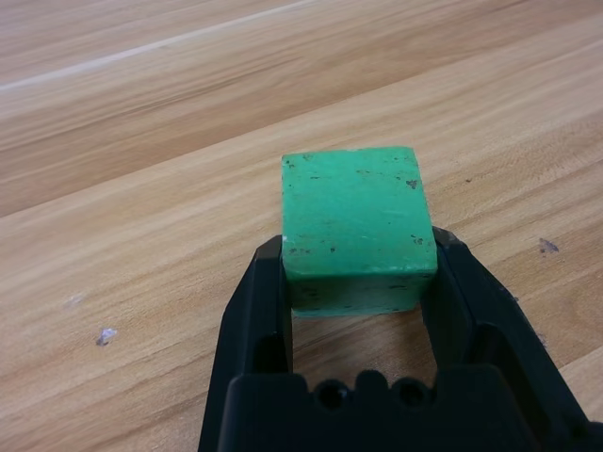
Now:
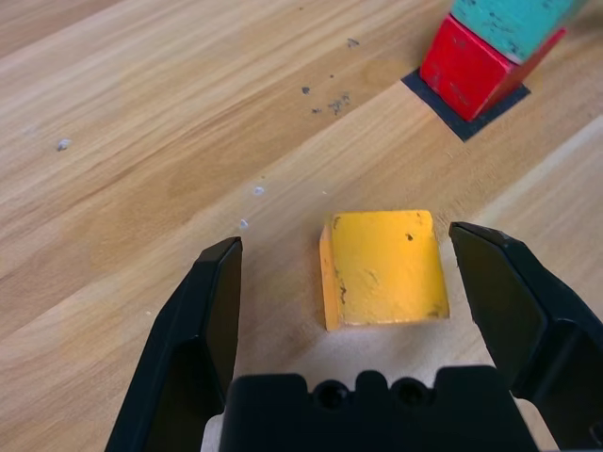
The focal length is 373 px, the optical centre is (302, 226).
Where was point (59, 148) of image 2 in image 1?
[99, 341]
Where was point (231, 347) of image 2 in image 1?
on the gripper
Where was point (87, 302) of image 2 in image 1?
out of view
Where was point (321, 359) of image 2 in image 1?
out of view
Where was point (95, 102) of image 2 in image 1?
[166, 276]
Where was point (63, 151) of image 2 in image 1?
[102, 347]
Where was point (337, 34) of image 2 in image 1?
[524, 232]
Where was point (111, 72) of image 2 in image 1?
[198, 236]
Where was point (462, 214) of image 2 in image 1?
out of view
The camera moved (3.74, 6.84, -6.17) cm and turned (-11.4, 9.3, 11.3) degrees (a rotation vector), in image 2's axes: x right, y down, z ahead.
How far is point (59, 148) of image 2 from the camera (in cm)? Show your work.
Match in image 1: (99, 341)
Lens distortion: small
With the camera's turn undone = (99, 341) rotated by (11.4, -9.3, -11.3) degrees = (48, 316)
Parallax in y = 316 - 148 = 168 px
Pixels from centre = 316 - 226 = 90 px
Depth = (focal length × move down - pixels from centre × move ahead) / parallax = (373 × 6.84 - 90 × (-6.17)) / 168 = (2551.32 - (-555.3)) / 168 = 3106.62 / 168 = 18.5 cm
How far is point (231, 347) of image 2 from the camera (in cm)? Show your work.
Match in image 1: it moves with the camera, so can't triangulate
Depth by eye ≈ 9.6 cm
